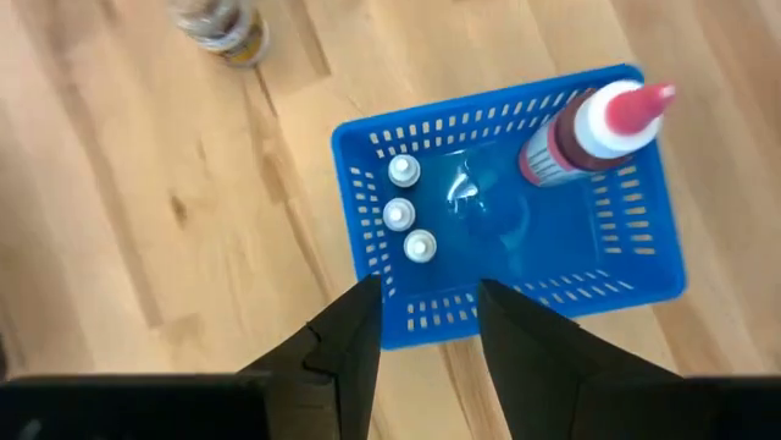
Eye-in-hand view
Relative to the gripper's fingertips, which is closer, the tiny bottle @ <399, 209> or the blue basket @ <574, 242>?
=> The tiny bottle.
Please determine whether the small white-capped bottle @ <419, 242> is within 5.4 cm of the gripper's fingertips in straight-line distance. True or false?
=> False.
